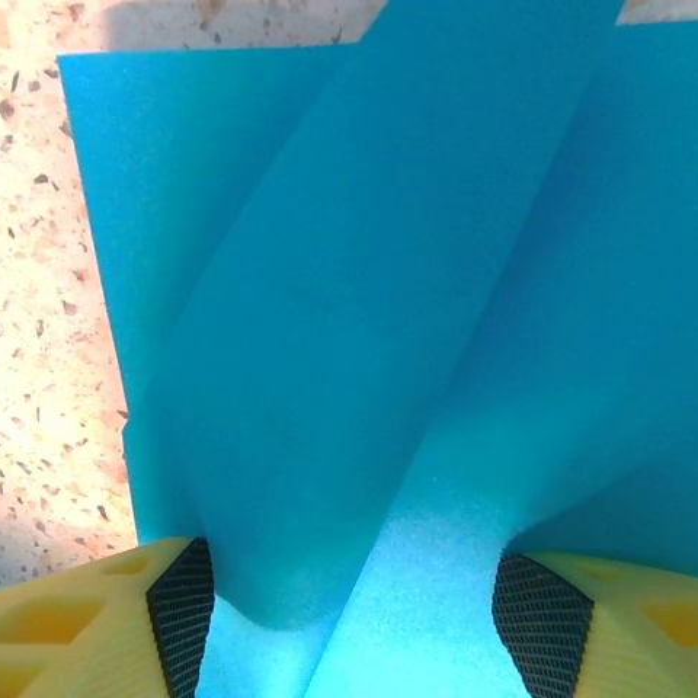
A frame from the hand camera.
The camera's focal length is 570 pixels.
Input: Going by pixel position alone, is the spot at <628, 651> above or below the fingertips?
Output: Below.
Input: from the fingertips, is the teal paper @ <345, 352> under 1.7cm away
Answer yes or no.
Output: No.
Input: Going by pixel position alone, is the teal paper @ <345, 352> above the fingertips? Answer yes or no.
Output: Yes.
